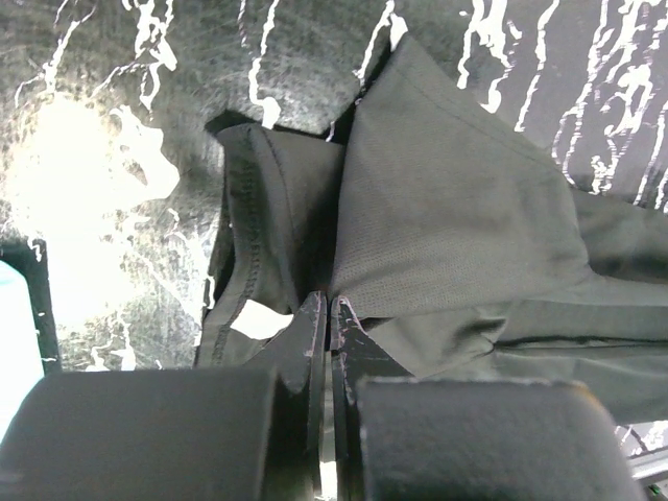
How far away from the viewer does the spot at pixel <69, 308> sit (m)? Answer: 0.185
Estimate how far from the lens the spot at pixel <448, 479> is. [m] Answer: 0.030
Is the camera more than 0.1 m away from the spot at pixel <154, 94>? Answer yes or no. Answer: Yes
